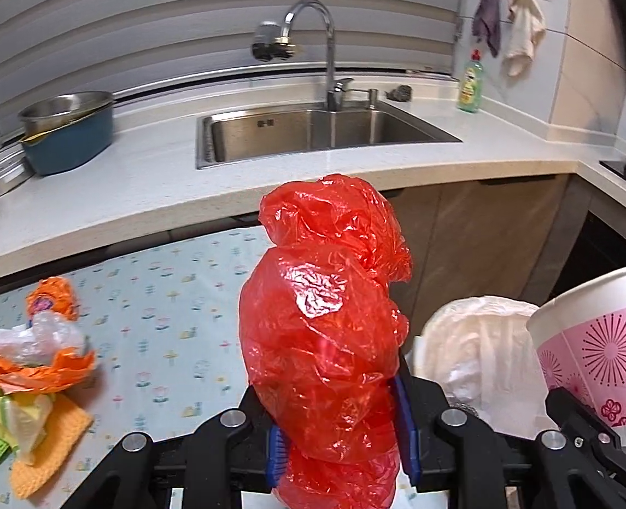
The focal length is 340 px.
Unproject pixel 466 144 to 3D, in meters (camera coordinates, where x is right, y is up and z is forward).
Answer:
(0.341, 0.252, 0.677)

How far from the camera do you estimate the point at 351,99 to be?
96.1 cm

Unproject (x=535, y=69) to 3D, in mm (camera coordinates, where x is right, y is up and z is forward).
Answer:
(662, 579, 748)

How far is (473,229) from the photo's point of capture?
727mm

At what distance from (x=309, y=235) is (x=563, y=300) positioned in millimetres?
129

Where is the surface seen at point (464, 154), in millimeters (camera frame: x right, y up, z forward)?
(308, 211, 624)

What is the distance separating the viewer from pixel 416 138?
79.9 cm

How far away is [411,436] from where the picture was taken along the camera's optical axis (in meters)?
0.067

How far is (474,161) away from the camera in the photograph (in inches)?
23.36

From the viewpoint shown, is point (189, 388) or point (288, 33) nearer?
point (189, 388)

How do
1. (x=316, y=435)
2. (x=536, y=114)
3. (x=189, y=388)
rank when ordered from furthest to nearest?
(x=536, y=114), (x=189, y=388), (x=316, y=435)

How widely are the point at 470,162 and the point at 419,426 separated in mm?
632

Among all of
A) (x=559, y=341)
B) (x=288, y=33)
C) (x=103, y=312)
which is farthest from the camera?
(x=288, y=33)

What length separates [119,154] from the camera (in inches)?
26.55

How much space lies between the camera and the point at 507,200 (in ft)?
2.322

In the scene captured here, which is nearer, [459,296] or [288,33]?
[288,33]

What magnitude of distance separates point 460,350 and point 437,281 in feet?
1.226

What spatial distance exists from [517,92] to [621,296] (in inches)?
41.75

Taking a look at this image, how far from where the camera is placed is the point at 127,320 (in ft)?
1.208

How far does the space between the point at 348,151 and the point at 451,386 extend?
0.448 m

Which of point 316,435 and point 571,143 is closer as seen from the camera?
point 316,435

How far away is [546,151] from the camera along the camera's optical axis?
2.353 feet

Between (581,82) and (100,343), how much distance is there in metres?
1.332
